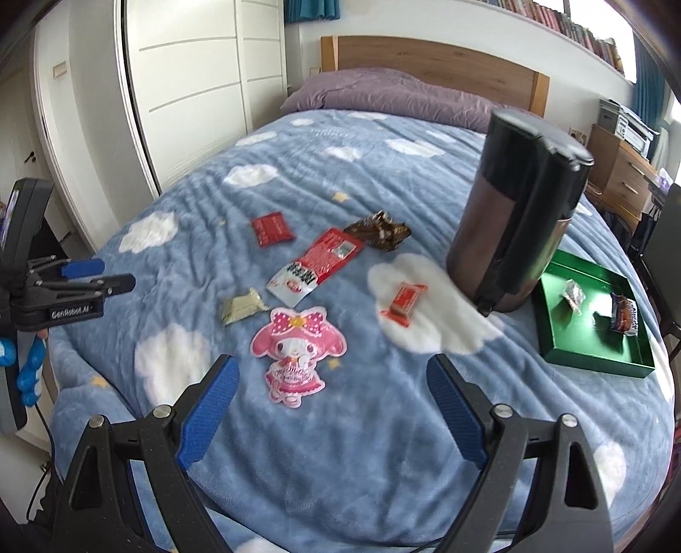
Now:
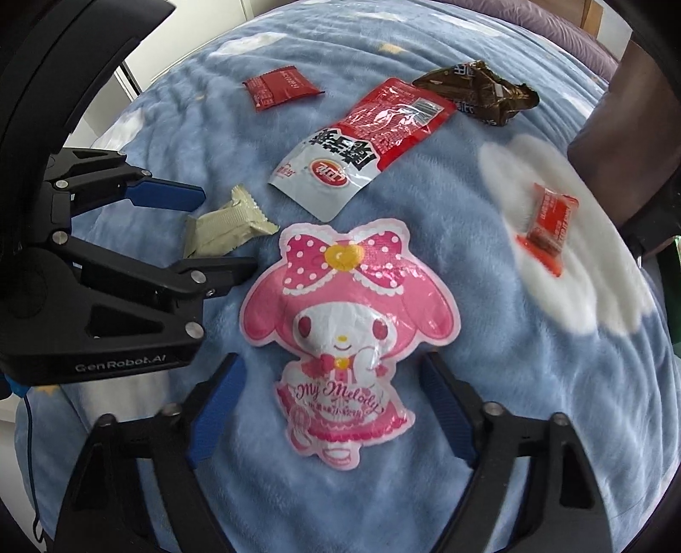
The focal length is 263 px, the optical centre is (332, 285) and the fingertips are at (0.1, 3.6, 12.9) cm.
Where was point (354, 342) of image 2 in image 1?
[299, 352]
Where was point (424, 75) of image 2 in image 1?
[349, 226]
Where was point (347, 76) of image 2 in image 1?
[309, 223]
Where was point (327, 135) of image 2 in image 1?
[294, 266]
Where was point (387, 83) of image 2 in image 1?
[329, 231]
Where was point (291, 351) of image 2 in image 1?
[274, 358]
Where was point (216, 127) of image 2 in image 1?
[236, 251]
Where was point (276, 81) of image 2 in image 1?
[270, 226]
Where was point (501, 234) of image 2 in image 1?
[372, 310]
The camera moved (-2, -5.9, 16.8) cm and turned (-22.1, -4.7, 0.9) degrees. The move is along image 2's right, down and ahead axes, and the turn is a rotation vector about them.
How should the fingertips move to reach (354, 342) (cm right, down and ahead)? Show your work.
Same point in image 1: (299, 352)
Lens distortion: small
Without the rotation = (299, 352) rotated by (22.1, 4.7, -0.9) degrees = (322, 249)
Parallax in y = 249 − 342 = -93 px
Pixels from centre = 249 − 285 = -36 px
Depth = (focal length × move down − pixels from centre × move ahead) ÷ parallax = (263 × (-5.9) − (-36) × 16.8) ÷ (-93) = (-1551.7 − (-604.8)) ÷ (-93) = -946.9 ÷ (-93) = 10.2 cm
Right of the camera = (x − centre x) × depth ÷ focal length = (354 − 332) × 10.2 ÷ 263 = 0.9 cm
Down from the camera = (y − centre y) × depth ÷ focal length = (342 − 285) × 10.2 ÷ 263 = 2.2 cm
From the fingertips = (right, down, depth) − fingertips = (0.9, 2.2, 10.2) − (0.1, 3.6, 12.9) = (0.8, -1.4, -2.7) cm
Would the fingertips close on that exact spot? no
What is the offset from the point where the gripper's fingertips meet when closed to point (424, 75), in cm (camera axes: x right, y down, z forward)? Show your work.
Same point in image 1: (349, 226)
Lens distortion: too large to triangulate
Depth by eye ≈ 14.6 cm
Right of the camera ≈ 7.2 cm
Down from the camera ≈ -16.3 cm
From the fingertips = (right, down, depth) − fingertips = (7.2, -16.3, 14.6) − (0.1, 3.6, 12.9) = (7.1, -19.9, 1.7) cm
Would the fingertips close on that exact spot? no
